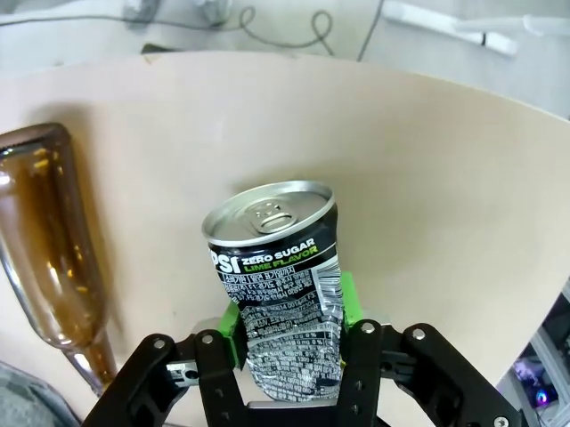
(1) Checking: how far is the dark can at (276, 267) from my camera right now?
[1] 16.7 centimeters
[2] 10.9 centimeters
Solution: 2
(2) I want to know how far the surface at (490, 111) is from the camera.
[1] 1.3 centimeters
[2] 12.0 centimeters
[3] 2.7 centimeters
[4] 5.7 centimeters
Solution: 2
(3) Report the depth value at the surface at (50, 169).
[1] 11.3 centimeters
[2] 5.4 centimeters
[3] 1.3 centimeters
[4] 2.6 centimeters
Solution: 1
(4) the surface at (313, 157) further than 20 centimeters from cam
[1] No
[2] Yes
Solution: 1
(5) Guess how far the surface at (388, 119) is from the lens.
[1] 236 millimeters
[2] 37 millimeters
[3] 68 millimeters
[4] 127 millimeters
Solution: 4
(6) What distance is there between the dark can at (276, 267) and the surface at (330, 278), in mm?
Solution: 21 millimeters
